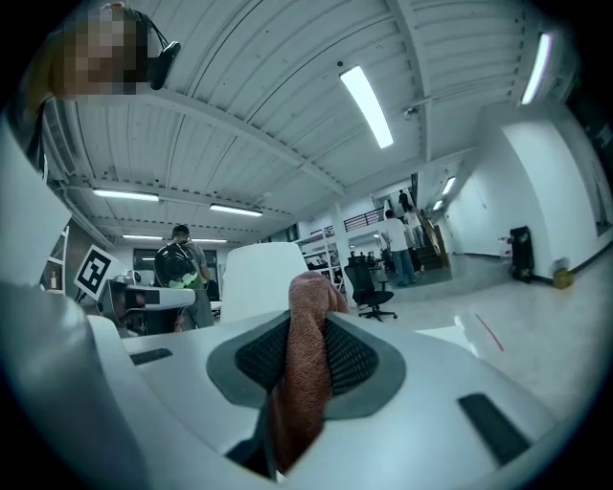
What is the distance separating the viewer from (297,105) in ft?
4.497

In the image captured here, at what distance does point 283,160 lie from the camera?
7.584ft

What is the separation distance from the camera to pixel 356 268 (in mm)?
2451

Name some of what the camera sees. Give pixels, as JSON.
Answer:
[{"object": "reddish-brown cloth", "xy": [305, 368]}]

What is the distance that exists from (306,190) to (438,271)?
13.506 feet

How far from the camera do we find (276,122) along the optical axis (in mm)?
1573

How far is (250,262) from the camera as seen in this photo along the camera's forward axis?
0.221 metres

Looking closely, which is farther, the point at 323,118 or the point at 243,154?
the point at 243,154

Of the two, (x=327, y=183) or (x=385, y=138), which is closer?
(x=385, y=138)

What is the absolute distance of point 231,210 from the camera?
2.842 meters

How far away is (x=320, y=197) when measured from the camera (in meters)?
3.882

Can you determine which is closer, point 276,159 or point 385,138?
point 385,138

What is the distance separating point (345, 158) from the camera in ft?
8.032

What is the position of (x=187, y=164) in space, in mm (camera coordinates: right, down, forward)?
(-1963, -1254, 1810)

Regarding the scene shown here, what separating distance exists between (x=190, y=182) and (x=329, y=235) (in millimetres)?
3376

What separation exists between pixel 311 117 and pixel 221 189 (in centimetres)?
228.1

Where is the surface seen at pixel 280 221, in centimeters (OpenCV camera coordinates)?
(-91.2, -64.5, 489.4)

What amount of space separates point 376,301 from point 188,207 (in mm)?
4486
